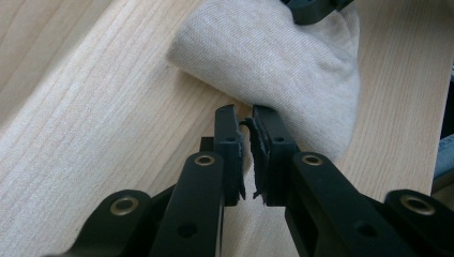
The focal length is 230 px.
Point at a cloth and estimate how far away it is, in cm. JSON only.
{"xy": [281, 64], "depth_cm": 10.0}
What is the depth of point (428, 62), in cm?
15.5
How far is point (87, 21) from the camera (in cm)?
11.3
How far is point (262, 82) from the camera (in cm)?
9.7
